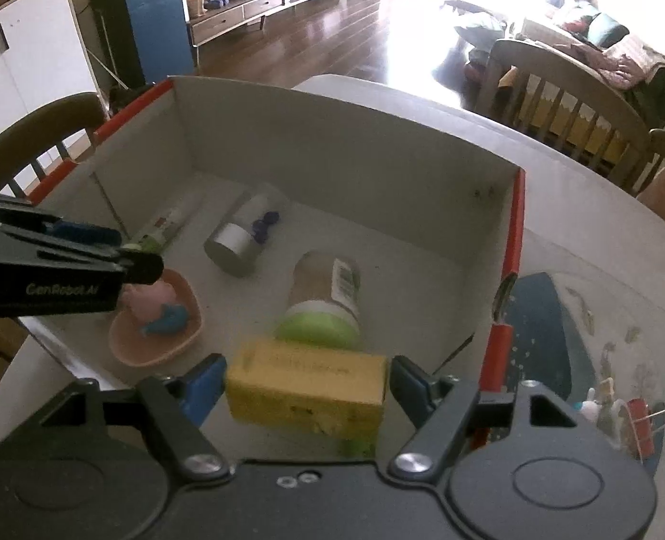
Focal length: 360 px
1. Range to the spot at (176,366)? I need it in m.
About 0.220 m from the camera.
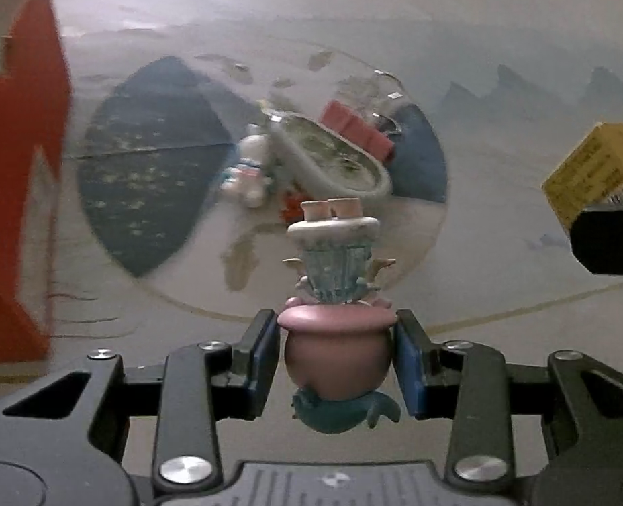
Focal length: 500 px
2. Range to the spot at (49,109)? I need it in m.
About 0.271 m from the camera.
